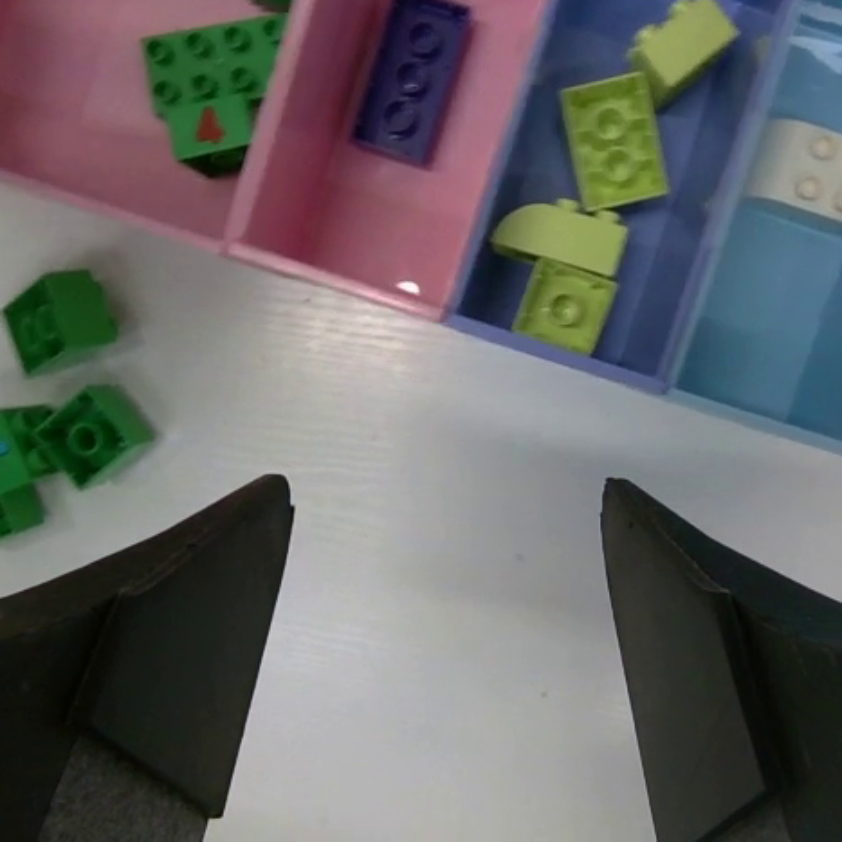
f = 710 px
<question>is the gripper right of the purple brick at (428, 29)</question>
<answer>Yes.</answer>
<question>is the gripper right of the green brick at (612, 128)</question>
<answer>No.</answer>
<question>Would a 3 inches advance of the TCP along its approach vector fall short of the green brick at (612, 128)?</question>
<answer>Yes.</answer>
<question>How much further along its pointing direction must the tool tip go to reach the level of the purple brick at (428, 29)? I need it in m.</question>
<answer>0.210</answer>
